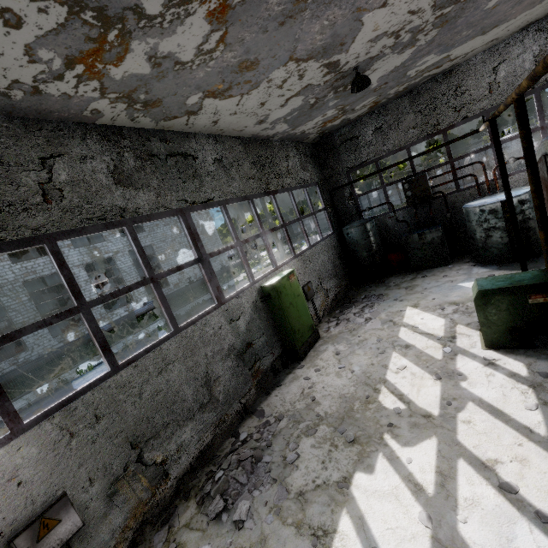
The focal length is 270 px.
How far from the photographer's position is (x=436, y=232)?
10.9 meters

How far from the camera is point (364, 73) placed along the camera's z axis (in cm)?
741

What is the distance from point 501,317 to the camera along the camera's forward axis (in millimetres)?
5465

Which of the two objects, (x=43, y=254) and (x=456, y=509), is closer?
(x=456, y=509)

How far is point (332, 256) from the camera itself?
12.3m

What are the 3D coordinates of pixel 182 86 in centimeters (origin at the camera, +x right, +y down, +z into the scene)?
(-167, -343, 502)

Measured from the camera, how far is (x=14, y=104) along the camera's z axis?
395 centimetres

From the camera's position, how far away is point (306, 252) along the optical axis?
10.5 metres

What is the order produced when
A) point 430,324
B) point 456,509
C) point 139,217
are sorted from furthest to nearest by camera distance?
point 430,324 > point 139,217 > point 456,509

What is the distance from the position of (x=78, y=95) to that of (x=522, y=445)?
8259mm

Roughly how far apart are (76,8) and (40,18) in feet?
1.28

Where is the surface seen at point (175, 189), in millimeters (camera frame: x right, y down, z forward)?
(-2260, -1927, 6262)

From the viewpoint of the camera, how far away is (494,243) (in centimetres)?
931

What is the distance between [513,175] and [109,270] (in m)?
44.7

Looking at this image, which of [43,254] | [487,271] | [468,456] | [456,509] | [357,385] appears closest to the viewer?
[456,509]

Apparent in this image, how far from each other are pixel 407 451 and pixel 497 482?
1.11m

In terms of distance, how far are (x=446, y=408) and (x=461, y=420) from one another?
13.3 inches

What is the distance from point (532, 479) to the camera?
3.37 m

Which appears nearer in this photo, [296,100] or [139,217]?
[139,217]

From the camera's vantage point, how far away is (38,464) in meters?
3.67

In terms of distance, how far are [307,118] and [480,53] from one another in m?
6.24

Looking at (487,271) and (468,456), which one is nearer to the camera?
(468,456)

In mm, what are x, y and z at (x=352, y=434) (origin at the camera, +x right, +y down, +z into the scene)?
(1406, 2882, 4918)
